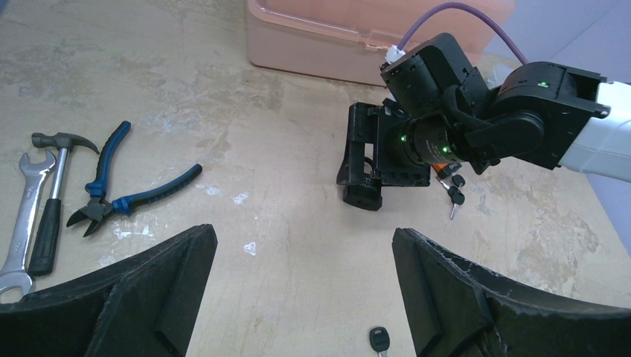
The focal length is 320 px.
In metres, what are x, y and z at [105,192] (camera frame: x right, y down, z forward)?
(-0.247, 0.013, 0.363)

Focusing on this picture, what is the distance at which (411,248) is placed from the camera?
121 mm

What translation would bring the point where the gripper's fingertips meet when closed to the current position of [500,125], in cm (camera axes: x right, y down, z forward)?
(14.8, -6.8, 9.9)

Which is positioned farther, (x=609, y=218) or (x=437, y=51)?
(x=609, y=218)

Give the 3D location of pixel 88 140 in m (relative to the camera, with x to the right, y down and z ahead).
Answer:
(-0.282, -0.049, 0.385)

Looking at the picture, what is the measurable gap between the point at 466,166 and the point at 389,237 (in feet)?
0.81

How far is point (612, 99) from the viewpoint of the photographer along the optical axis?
235 mm

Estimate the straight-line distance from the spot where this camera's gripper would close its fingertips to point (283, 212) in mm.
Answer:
296

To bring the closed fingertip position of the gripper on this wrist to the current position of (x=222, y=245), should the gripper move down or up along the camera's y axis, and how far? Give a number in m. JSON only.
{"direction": "down", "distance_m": 0.054}

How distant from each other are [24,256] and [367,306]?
0.38 m

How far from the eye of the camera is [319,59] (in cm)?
53.4

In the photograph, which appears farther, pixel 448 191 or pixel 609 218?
pixel 609 218

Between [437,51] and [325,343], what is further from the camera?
[325,343]

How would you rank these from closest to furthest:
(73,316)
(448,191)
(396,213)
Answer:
(73,316), (396,213), (448,191)

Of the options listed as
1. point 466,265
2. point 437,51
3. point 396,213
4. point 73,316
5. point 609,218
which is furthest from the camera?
point 609,218

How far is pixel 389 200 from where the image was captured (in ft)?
1.67

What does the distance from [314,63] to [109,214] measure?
37.9cm

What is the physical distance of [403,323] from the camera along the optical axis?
0.42m

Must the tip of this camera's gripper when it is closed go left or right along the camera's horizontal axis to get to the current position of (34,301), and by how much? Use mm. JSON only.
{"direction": "left", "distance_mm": 51}

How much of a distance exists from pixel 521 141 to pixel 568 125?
3.2 centimetres

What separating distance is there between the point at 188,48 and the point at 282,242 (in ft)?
1.15

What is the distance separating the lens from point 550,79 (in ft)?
0.83

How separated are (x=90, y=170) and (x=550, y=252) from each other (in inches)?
28.97

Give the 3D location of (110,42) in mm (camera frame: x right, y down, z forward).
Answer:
(-314, -208, 472)

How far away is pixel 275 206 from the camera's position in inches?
17.33

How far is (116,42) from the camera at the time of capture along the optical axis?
476mm

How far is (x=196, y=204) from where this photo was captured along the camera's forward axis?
40.4cm
